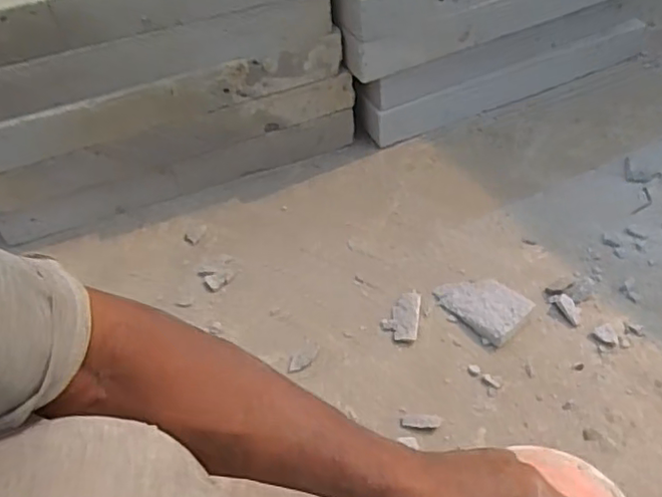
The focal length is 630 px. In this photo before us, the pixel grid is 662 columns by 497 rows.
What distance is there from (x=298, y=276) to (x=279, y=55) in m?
0.349

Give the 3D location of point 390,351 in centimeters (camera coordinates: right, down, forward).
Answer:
(8.1, 13.8, 84.9)

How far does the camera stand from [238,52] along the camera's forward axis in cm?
95.0

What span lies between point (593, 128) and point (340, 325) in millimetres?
611

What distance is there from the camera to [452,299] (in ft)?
2.899

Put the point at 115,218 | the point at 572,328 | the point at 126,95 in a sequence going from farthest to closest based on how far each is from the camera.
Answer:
the point at 115,218 → the point at 126,95 → the point at 572,328

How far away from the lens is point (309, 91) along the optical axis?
3.425 ft

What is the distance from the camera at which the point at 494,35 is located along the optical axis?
3.504 feet

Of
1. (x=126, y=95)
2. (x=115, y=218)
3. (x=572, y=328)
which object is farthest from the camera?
(x=115, y=218)

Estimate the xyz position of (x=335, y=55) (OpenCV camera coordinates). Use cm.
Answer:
(0.7, -31.6, 101.2)

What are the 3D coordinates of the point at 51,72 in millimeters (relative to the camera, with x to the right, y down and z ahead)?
(-382, -241, 862)

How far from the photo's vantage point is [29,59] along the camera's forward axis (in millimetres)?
833

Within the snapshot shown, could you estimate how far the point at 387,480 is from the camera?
1.232 ft

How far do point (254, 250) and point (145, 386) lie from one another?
63.2 centimetres

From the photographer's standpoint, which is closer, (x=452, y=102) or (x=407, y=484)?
(x=407, y=484)

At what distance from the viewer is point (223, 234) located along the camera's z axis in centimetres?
103.5

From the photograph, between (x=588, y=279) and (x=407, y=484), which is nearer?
(x=407, y=484)

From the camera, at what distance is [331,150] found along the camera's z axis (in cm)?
114.7

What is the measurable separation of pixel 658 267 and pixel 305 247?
52.9cm

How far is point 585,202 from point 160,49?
701mm

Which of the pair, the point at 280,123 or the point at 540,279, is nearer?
the point at 540,279

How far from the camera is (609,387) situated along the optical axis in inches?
30.86

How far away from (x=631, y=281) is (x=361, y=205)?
1.415 feet
